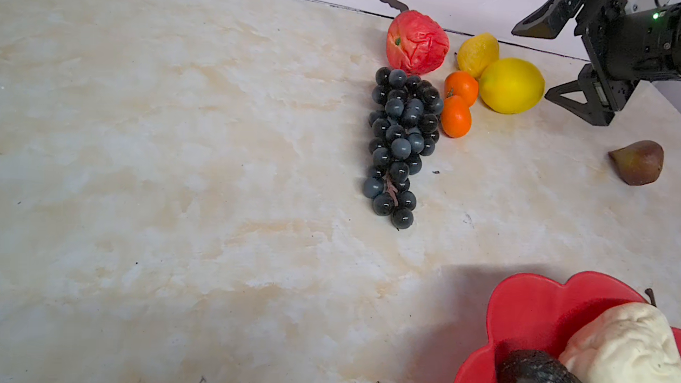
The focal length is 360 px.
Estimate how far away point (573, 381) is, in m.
0.220
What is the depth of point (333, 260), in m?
0.281
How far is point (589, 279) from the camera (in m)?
0.278
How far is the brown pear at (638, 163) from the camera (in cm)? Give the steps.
Physical size ≈ 4.9 cm
Edge pixels: (632, 144), (646, 184)
Size in pixels = √((646 − 632)² + (184 − 144)²) = 42 px
Distance from the camera = focal length × physical size / size in pixels = 360 × 4.9 / 42 = 42.0 cm
